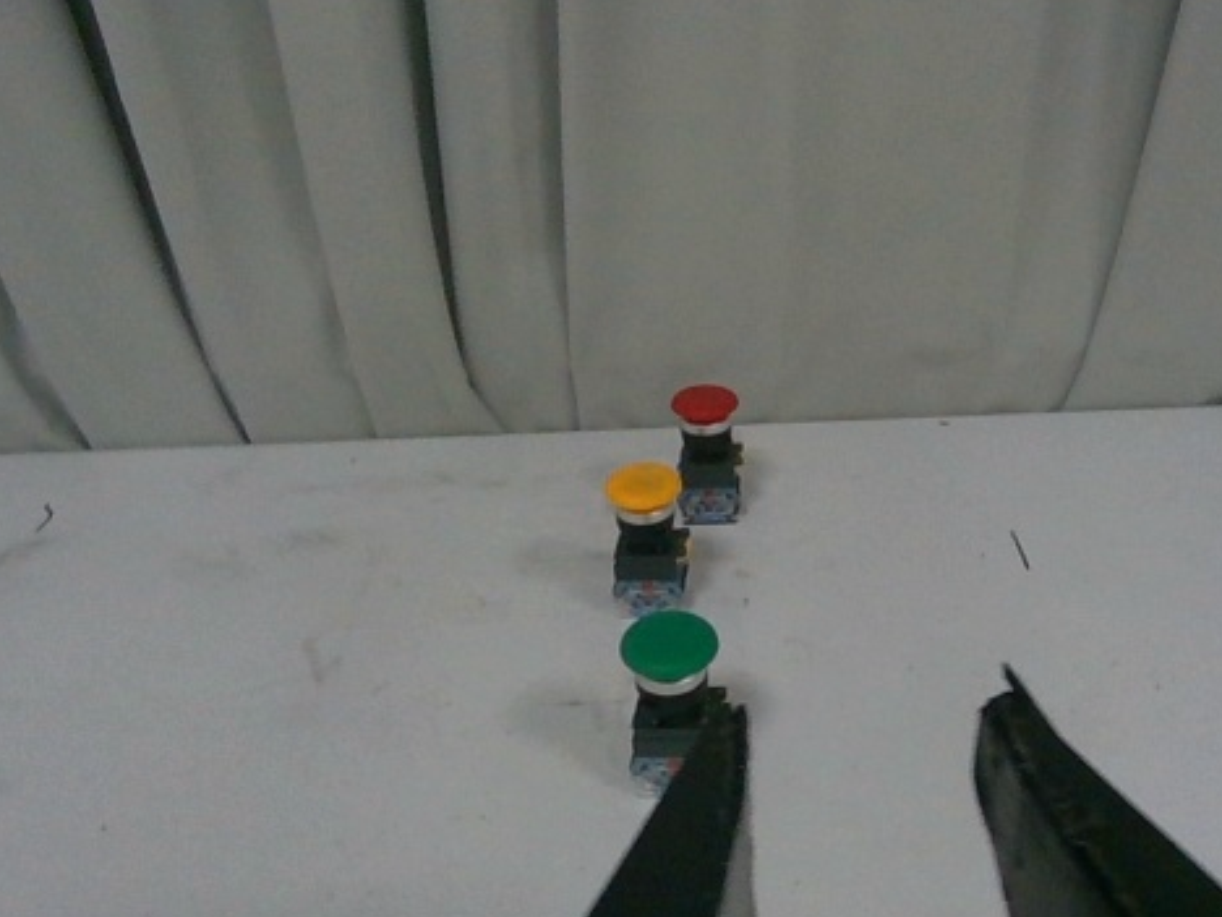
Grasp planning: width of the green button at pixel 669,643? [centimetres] Just about 4 cm.
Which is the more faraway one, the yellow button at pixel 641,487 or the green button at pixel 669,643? The yellow button, it's more distant.
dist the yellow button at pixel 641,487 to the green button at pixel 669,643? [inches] They're about 5 in apart.
